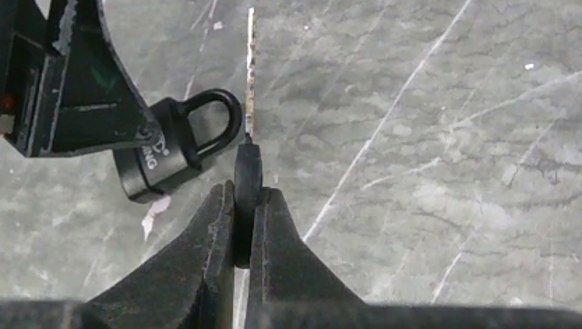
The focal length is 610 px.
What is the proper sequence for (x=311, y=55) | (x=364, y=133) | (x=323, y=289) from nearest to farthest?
(x=323, y=289), (x=364, y=133), (x=311, y=55)

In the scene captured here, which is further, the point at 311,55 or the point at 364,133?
the point at 311,55

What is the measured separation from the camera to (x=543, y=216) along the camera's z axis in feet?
0.983

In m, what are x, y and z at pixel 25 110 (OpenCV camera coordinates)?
(-0.123, -0.025, 0.274)

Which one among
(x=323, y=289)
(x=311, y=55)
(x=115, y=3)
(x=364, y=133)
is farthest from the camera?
(x=115, y=3)

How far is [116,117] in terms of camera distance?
0.316 meters

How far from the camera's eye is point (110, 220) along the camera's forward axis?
0.419m

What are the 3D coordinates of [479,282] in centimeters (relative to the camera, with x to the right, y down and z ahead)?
(9.3, 5.8, 30.7)

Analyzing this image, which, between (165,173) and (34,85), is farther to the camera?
(165,173)

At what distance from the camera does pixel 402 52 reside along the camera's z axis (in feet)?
1.137

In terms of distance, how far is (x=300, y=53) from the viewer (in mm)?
376

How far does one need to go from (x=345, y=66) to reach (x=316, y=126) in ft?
0.131

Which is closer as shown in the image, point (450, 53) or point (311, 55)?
point (450, 53)

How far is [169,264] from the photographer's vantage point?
94 mm

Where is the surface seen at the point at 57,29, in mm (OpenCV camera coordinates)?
(-105, -60, 265)

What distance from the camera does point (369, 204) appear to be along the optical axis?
0.339 m

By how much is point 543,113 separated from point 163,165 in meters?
0.221

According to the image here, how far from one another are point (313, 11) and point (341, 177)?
0.108m

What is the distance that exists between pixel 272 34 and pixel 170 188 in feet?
0.396

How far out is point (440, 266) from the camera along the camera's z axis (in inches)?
12.47

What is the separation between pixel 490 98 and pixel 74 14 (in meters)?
0.212

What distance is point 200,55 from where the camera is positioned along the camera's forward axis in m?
0.411

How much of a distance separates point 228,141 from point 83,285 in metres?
0.147
